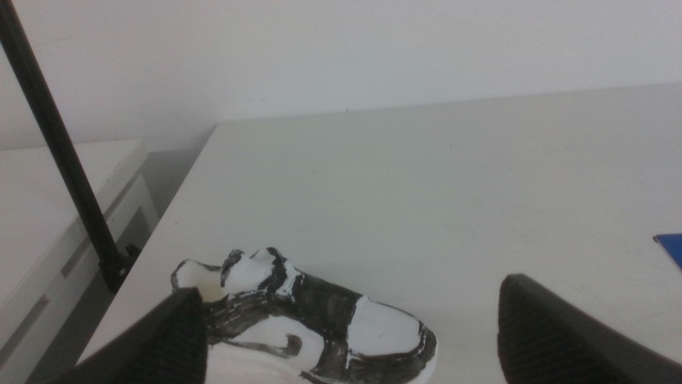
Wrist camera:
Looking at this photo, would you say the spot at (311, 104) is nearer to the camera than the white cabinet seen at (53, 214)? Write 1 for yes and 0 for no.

0

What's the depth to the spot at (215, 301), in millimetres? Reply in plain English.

Approximately 274mm.

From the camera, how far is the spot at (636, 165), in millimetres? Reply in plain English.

Estimated at 436mm.

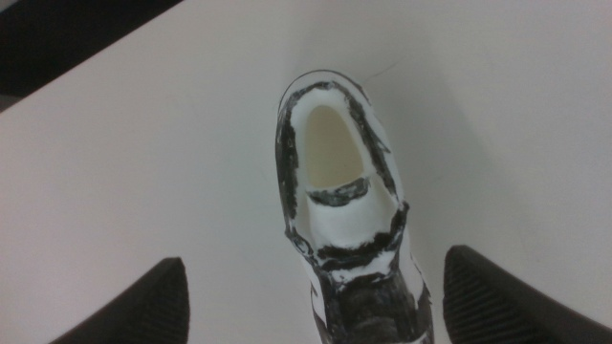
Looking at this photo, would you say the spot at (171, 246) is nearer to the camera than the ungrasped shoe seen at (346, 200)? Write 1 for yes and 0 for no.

0

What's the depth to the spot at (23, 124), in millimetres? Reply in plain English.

Approximately 223mm.

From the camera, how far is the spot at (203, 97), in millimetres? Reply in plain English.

Estimated at 215mm.

